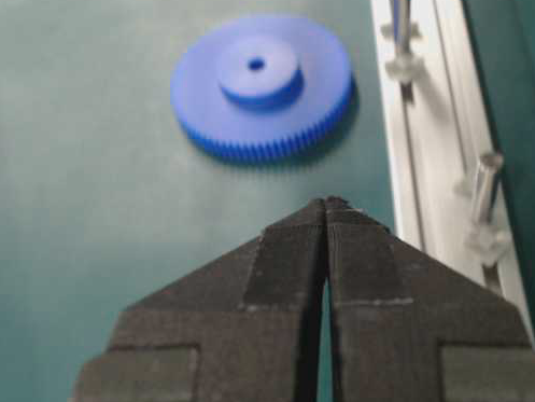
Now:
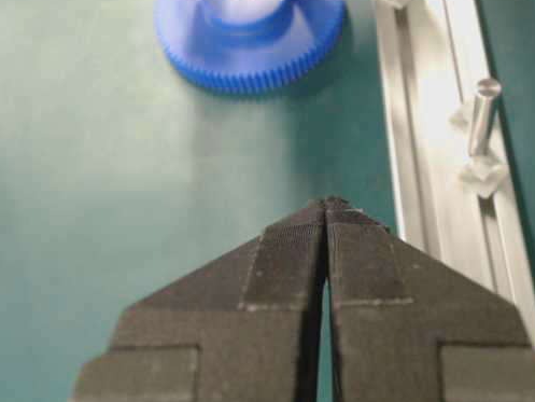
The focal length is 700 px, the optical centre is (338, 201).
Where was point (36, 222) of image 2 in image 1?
[46, 284]
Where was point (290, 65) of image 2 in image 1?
[299, 134]
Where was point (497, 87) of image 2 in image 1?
[500, 159]
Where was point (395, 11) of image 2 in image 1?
[401, 86]
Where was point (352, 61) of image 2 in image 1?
[360, 133]
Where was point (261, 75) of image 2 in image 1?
[271, 144]
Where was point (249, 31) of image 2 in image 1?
[260, 102]
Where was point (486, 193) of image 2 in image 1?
[489, 261]
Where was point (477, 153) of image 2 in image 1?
[480, 223]
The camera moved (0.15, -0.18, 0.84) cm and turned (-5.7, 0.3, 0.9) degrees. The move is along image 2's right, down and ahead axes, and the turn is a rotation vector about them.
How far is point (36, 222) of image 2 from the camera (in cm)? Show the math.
In image 1: (46, 284)
Lens distortion: small
Without the rotation = (46, 284) rotated by (5.7, -0.3, -0.9) degrees = (45, 219)
Disparity in x = 45 - 36 = 9 px, too small to triangulate
Depth: about 39.0 cm
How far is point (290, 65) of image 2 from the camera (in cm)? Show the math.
In image 1: (299, 134)
Lens distortion: small
Without the rotation = (299, 134) rotated by (5.7, -0.3, -0.9) degrees = (293, 63)
Disparity in x = 293 - 290 = 3 px, too small to triangulate
Depth: about 40.7 cm
